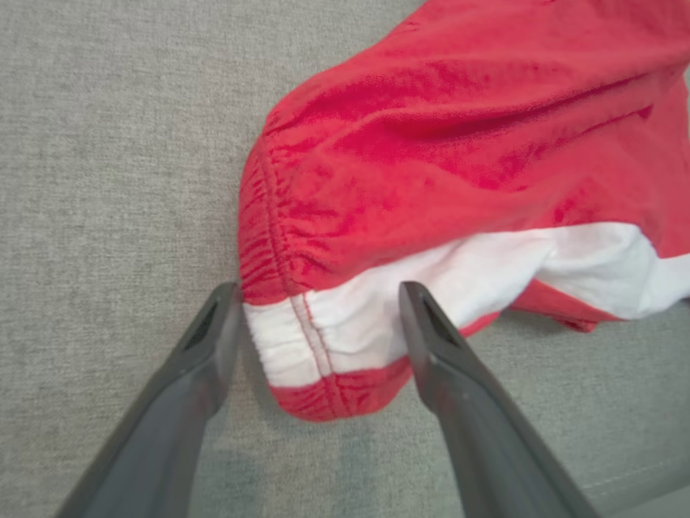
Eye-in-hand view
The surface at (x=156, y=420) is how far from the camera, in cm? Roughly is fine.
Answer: 7 centimetres
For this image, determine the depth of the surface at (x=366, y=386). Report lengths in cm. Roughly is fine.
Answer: 11 centimetres
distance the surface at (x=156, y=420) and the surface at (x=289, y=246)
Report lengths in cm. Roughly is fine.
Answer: 5 centimetres
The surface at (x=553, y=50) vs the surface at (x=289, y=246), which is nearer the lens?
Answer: the surface at (x=289, y=246)
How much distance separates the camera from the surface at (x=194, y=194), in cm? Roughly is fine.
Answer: 14 centimetres
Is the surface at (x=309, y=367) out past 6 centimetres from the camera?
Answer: yes
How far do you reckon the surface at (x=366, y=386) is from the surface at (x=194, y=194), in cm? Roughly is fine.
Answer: 9 centimetres
